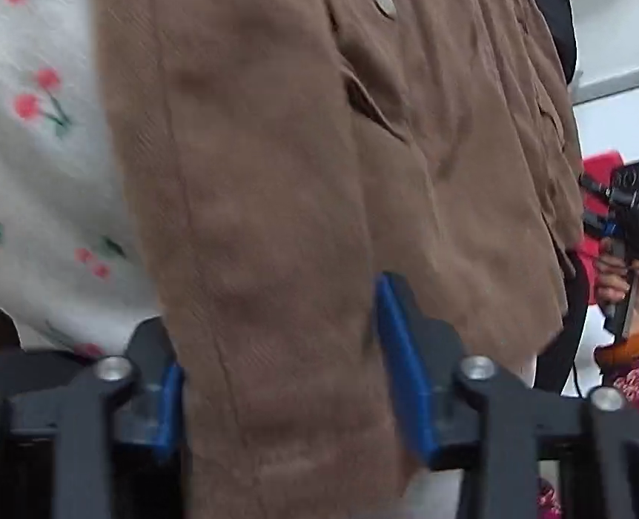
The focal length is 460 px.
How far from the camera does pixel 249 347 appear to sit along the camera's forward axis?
93mm

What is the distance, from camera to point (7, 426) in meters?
0.07

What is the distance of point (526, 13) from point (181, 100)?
51.0cm

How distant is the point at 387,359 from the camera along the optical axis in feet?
0.33

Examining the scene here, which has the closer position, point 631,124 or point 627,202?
point 627,202

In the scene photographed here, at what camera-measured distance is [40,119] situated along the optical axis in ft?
0.28

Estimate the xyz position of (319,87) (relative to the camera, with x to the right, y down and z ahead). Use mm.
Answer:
(0, -42, 106)

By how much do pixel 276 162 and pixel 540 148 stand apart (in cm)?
31.8

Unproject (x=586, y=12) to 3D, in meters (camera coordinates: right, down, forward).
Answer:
(1.215, -1.024, 1.548)

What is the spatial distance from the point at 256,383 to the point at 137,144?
0.05 metres

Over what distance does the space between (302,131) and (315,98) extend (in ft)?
0.03

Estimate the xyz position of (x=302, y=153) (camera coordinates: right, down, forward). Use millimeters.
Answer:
(-4, -24, 100)

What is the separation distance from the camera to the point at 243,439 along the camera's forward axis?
0.305 ft

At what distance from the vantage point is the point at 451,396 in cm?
8.1

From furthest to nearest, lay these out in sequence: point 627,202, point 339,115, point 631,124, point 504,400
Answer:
point 631,124 → point 627,202 → point 339,115 → point 504,400

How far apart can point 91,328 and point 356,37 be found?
126 mm

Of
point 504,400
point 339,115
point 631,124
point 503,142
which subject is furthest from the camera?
point 631,124

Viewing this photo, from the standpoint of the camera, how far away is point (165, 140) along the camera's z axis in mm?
84

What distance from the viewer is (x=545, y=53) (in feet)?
1.48

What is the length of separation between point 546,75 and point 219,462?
1.651ft

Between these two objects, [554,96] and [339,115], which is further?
[554,96]

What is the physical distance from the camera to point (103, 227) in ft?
0.34

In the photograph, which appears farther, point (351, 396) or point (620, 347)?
point (620, 347)
